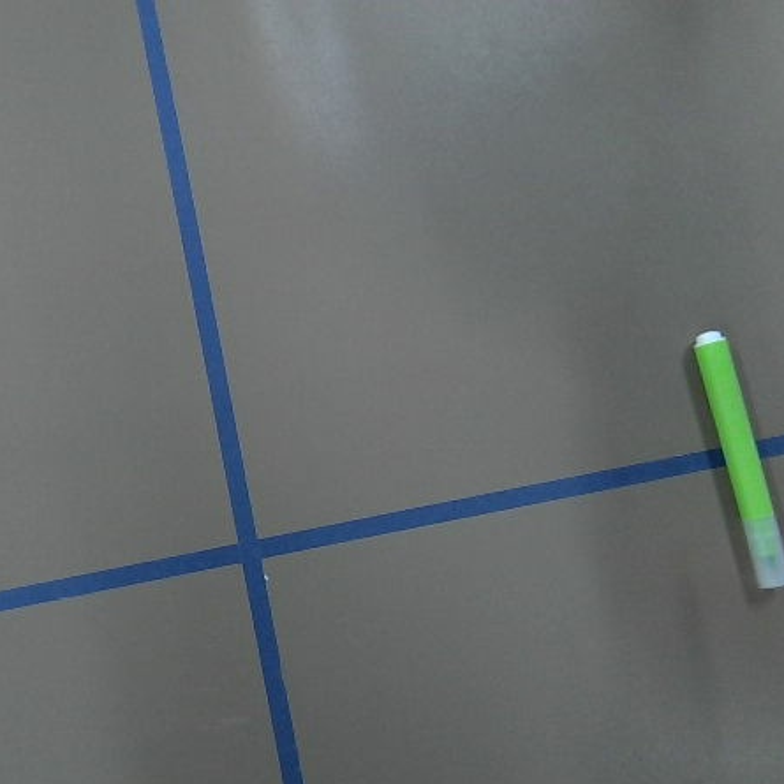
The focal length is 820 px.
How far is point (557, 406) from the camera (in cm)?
42.9
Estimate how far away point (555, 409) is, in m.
0.429
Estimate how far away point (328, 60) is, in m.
0.444
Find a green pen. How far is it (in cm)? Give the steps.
Pixel: (712, 351)
Endpoints: (707, 331), (777, 588)
Apparent span = √((777 - 707)² + (588 - 331)²) = 266 px
Physical span ≈ 13.5 cm
Depth = focal length · physical span / apparent span = 820 · 13.5 / 266 = 41.6 cm
